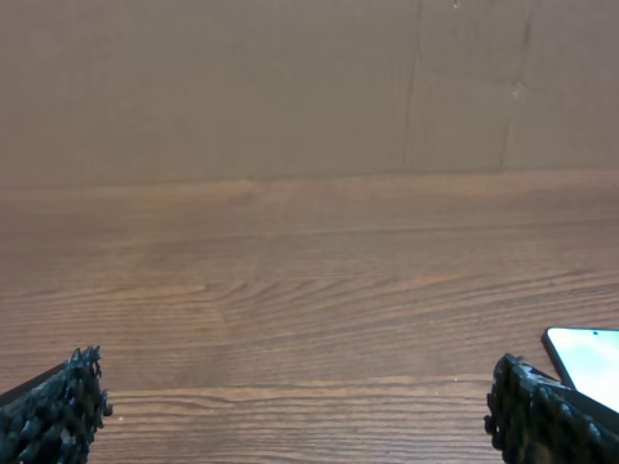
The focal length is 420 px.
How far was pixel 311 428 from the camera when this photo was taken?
0.267 m

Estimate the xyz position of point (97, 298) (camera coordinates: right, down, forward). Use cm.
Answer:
(-19.8, 6.2, 38.5)

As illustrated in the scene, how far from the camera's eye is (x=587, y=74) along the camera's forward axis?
569 millimetres

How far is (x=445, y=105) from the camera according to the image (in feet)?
1.899

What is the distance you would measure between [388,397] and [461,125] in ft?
1.427

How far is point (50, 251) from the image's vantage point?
18.01 inches

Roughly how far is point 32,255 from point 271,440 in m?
0.354

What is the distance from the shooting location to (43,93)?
54.6 centimetres

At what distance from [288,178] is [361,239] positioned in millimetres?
194

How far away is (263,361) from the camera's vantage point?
1.036 feet

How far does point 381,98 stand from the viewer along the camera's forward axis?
1.872ft

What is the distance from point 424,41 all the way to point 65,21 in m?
0.451

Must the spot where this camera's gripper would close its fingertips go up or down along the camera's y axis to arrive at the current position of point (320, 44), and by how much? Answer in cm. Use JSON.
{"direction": "up", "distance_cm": 27.4}

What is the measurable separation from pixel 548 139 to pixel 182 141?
1.725ft

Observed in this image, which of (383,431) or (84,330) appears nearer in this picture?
(383,431)

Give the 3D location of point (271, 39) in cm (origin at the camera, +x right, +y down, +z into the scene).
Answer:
(-4.8, -24.4, 52.9)

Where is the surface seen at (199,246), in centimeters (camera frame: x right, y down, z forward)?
(-12.1, 1.6, 45.7)

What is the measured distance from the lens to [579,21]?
0.537 m

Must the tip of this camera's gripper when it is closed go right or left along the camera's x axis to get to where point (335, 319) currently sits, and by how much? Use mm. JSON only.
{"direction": "right", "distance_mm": 25}

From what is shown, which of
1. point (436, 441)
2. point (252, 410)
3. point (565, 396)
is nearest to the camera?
point (565, 396)

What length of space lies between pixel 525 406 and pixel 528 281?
0.346m

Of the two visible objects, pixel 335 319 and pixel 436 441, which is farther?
pixel 335 319

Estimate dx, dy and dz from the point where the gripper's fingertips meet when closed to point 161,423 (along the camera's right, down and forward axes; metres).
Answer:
(-0.094, 0.092, 0.177)

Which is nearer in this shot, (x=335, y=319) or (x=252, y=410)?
(x=252, y=410)

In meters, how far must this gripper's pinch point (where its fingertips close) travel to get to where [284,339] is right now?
0.245

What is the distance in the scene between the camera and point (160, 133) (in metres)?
0.579

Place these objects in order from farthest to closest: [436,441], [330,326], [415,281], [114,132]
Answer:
[114,132]
[415,281]
[330,326]
[436,441]
